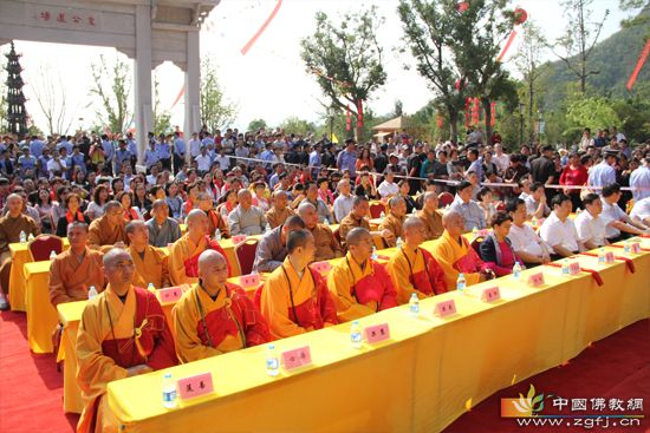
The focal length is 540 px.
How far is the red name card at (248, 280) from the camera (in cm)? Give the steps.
Edge pixels: (239, 282), (260, 278)
Physical size ≈ 15.8 cm
Apparent size = √((260 - 239)² + (282 - 278)²) = 21 px
Distance = focal length × physical size / apparent size = 540 × 15.8 / 21 = 406.3 cm
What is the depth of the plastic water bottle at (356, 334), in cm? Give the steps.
Edge pixels: (355, 320), (357, 348)
Physical size ≈ 13.7 cm
Apparent size = √((357 - 355)² + (348 - 320)²) = 28 px
Distance = focal length × physical size / apparent size = 540 × 13.7 / 28 = 264.2 cm
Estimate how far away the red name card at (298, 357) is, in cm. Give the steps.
Edge pixels: (281, 362), (311, 354)
Physical size ≈ 13.5 cm
Apparent size = √((311 - 281)² + (362 - 354)²) = 31 px
Distance = focal length × physical size / apparent size = 540 × 13.5 / 31 = 235.2 cm
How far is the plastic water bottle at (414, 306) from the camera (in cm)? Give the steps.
Edge pixels: (414, 292), (414, 317)
Physical size ≈ 14.4 cm
Apparent size = 317 - 292 = 25 px
Distance = focal length × physical size / apparent size = 540 × 14.4 / 25 = 311.0 cm
